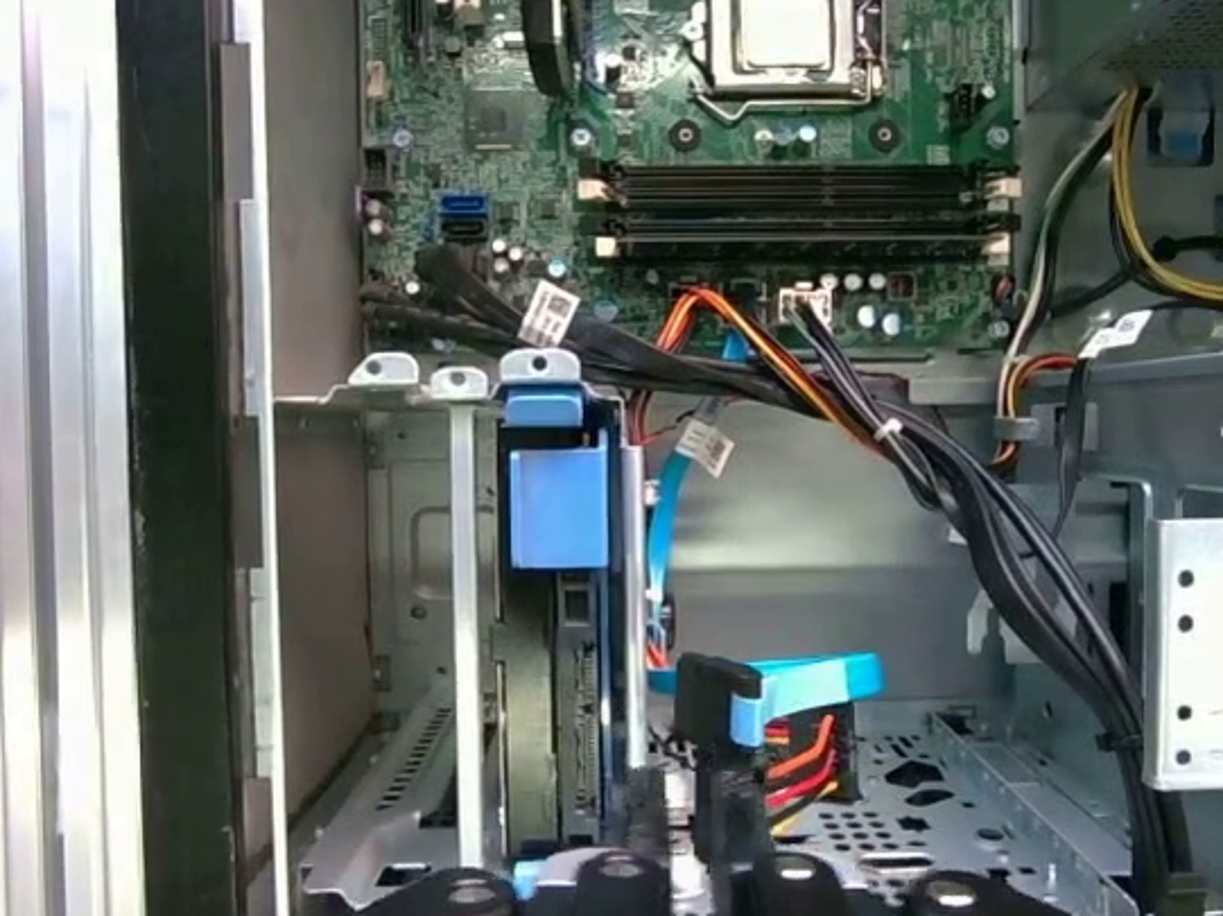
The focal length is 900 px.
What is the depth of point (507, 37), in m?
0.33
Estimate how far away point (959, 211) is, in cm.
33.3
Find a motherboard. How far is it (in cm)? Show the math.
Position in the image: (634, 100)
Edges: (365, 130), (1013, 130)
Apparent size = 1013 − 365 = 648 px
Real size ≈ 24.2 cm
Depth = focal length × real size ÷ apparent size = 900 × 24.2 ÷ 648 = 33.6 cm
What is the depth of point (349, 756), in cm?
29.3
